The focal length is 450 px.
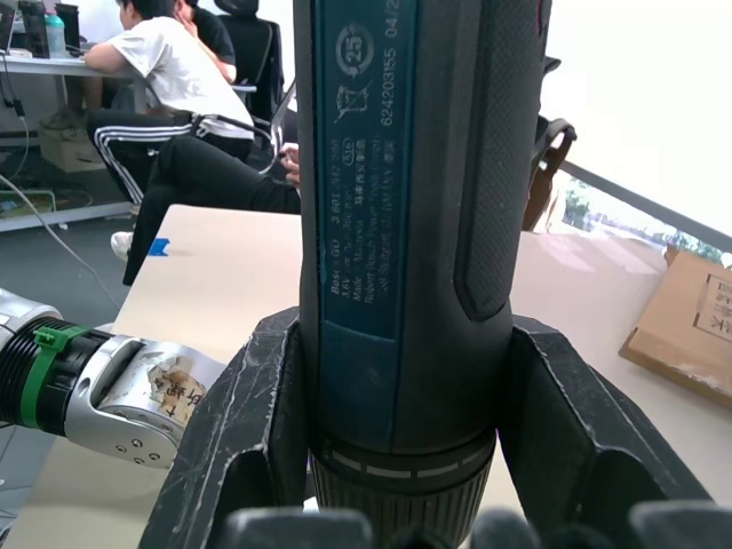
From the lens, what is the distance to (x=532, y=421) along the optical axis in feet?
0.233

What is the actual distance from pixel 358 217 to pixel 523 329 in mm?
37

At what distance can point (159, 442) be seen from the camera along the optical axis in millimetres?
215

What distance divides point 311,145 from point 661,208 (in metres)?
1.067

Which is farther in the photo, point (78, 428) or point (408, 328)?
point (78, 428)

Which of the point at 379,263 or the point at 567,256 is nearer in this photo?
the point at 379,263

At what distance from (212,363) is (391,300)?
0.213 meters

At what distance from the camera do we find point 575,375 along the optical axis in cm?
6.7

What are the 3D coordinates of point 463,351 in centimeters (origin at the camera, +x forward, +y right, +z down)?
(6.8, 1.5, 1.2)

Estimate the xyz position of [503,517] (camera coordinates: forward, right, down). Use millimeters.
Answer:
(44, 14, 25)

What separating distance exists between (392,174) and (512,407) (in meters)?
0.047

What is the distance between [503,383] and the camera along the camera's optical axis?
0.080m

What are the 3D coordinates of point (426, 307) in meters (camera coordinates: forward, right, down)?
(0.064, 0.009, 0.005)

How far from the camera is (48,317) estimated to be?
0.809ft

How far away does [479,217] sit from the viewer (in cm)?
6.2

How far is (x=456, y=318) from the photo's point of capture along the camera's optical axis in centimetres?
6.6

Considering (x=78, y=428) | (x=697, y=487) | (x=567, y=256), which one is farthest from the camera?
(x=567, y=256)

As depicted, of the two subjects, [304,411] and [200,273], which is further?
[200,273]

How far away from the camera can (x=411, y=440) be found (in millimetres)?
73

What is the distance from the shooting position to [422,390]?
69 millimetres

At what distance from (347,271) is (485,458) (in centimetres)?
4.5

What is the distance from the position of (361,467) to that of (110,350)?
0.684 ft

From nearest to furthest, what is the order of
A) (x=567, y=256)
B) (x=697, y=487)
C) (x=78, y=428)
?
(x=697, y=487) → (x=78, y=428) → (x=567, y=256)
